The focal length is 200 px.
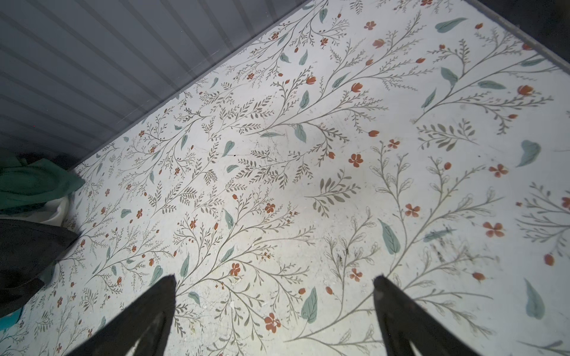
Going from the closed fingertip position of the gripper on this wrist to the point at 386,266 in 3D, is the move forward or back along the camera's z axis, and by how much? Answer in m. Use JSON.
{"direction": "forward", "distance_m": 0.110}

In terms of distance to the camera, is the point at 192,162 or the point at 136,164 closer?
the point at 192,162

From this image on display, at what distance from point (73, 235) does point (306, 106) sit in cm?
54.7

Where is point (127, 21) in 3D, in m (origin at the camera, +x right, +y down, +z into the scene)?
(-0.273, -0.266, 0.372)

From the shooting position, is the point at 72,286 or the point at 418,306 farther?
the point at 72,286

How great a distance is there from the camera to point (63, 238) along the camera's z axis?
0.417 meters

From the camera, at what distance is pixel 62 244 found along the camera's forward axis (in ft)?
1.357

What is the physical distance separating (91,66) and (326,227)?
0.548 meters

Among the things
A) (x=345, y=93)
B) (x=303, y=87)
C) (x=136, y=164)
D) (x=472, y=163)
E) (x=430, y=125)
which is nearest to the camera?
(x=472, y=163)

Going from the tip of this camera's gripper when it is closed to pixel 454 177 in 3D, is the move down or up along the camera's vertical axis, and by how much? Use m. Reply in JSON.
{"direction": "up", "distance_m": 0.046}

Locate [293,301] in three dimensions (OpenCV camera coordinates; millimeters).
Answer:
(22, 137, 229)

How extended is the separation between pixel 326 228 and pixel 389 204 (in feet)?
0.243

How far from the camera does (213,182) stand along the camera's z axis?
13.28 inches

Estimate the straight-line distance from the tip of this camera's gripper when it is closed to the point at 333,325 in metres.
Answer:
0.161

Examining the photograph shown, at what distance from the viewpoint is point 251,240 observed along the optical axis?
27.5cm

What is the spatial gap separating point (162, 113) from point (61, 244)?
0.327 m

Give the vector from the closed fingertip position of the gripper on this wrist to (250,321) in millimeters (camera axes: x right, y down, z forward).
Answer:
(-28, 116, 147)

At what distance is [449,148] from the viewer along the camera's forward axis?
0.216 metres

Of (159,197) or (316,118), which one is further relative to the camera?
(159,197)

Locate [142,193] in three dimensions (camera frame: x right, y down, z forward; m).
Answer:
(-0.267, 0.038, 0.404)

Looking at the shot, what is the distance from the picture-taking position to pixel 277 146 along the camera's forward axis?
30.8 centimetres

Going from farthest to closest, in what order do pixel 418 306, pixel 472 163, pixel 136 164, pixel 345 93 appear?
pixel 136 164, pixel 345 93, pixel 472 163, pixel 418 306

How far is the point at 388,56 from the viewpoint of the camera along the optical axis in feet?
0.923

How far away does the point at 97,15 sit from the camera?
353 mm

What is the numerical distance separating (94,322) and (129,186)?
23.2 centimetres

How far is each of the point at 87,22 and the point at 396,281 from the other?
0.599 m

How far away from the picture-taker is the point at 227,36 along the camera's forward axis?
441mm
